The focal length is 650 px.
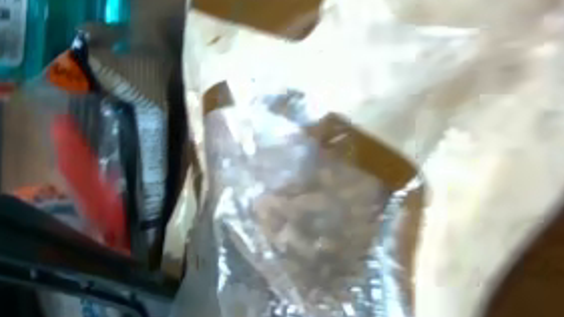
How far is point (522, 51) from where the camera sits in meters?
0.09

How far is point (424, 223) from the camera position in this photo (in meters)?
0.10

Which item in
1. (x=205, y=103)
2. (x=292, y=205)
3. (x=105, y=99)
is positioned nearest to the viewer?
(x=292, y=205)

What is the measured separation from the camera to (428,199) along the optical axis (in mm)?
98

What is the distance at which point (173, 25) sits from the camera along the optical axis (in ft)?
0.73

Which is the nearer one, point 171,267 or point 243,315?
point 243,315

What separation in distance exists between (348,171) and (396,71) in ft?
0.06

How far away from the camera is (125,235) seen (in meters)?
0.21

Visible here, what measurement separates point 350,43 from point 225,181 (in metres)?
0.04

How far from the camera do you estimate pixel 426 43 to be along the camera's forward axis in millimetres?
95

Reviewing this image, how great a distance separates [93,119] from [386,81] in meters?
0.14

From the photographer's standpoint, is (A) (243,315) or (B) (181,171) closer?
(A) (243,315)

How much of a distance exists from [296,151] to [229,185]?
0.02 meters

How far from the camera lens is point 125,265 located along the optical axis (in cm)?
20.0

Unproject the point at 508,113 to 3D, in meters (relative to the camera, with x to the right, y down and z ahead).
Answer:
(0.030, -0.006, 0.091)

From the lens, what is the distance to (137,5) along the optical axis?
25.6 cm

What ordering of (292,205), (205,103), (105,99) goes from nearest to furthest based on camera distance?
(292,205) < (205,103) < (105,99)

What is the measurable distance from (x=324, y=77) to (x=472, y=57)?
0.03m

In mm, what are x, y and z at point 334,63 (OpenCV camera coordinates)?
(8, -15, 106)

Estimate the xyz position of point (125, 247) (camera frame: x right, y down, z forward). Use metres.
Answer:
(-0.053, 0.030, 0.216)

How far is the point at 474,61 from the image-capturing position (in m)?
0.09

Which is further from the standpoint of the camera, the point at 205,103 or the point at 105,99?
the point at 105,99
